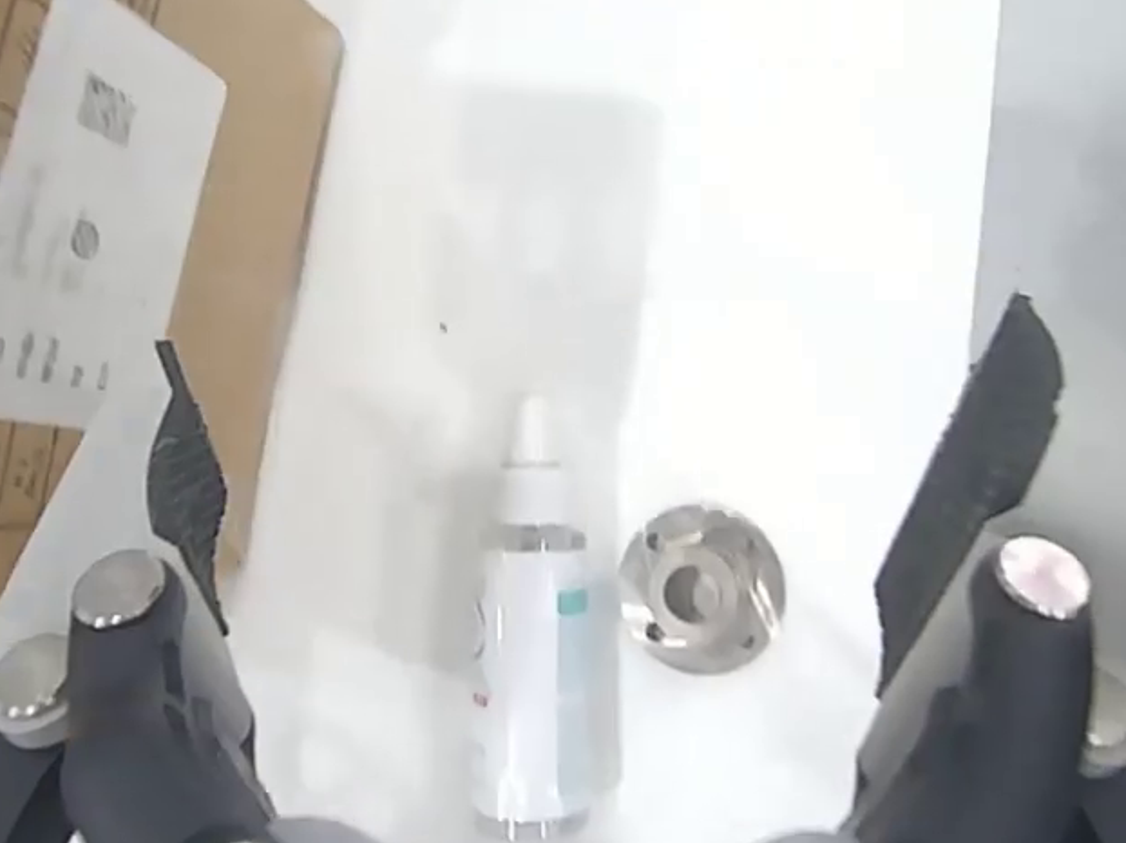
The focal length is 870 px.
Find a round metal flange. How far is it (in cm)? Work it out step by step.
Location: (705, 592)
Endpoints: (668, 508), (743, 667)
Size in the image = sqrt((743 - 668)^2 + (667 - 508)^2) = 176 px
Physical size: about 5.6 cm
Distance from the camera = focal length * physical size / size in the image = 870 * 5.6 / 176 = 27.7 cm
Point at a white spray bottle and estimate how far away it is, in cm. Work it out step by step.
Location: (542, 650)
Endpoints: (533, 834), (550, 407)
Size in the image = sqrt((550 - 533)^2 + (834 - 407)^2) = 427 px
Physical size: about 13.9 cm
Distance from the camera = focal length * physical size / size in the image = 870 * 13.9 / 427 = 28.3 cm
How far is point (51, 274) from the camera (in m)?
0.247
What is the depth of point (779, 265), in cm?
30.6
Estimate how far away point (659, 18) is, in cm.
33.8
